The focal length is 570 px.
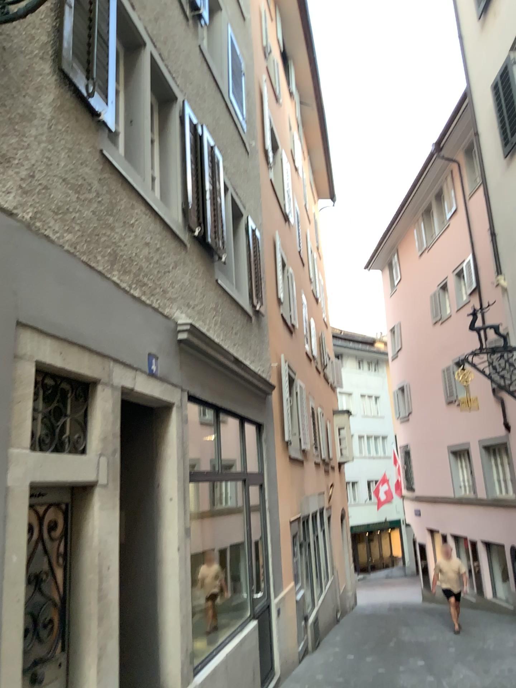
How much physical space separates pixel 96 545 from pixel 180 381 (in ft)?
5.40

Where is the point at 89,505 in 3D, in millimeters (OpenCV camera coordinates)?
(-959, 919, 3232)

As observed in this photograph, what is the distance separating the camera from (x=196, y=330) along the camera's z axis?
492 cm

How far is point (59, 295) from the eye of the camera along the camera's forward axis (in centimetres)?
308

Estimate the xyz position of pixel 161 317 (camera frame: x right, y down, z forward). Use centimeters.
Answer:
(-74, -19, 437)

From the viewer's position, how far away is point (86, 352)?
331cm

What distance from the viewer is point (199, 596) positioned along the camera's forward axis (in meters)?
4.55

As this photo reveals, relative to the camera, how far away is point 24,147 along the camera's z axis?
9.39 ft

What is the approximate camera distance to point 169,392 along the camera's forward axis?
4.35 metres

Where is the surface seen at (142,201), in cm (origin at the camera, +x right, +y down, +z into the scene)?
(-88, -106, 432)

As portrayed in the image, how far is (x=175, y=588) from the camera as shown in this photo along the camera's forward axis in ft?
14.2

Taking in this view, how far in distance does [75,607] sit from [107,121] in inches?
115

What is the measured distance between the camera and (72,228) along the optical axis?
10.7ft

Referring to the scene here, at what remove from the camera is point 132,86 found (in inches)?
180

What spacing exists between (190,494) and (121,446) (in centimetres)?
70

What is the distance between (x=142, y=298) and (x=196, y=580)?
2.27 meters

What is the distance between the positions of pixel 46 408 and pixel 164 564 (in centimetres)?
189
